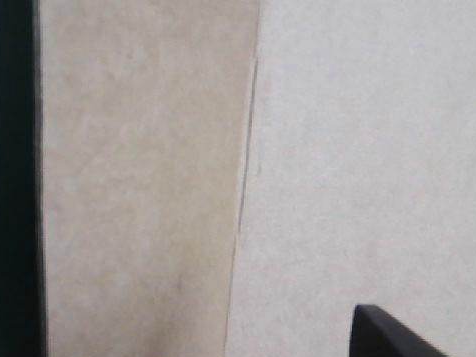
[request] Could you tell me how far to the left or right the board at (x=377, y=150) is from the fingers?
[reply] 69 millimetres to the right
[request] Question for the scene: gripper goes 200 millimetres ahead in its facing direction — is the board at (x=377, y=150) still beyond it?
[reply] no
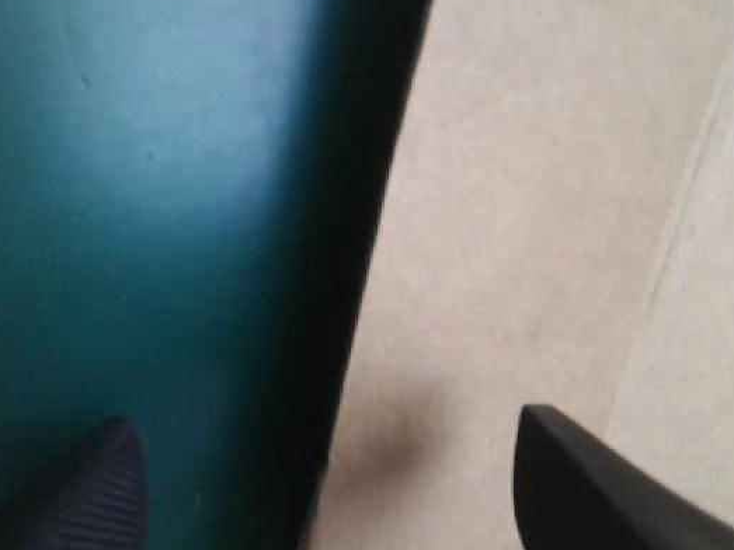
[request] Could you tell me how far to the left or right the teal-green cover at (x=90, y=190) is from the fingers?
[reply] 41 millimetres to the left
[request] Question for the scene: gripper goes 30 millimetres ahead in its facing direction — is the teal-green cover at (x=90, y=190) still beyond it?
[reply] no
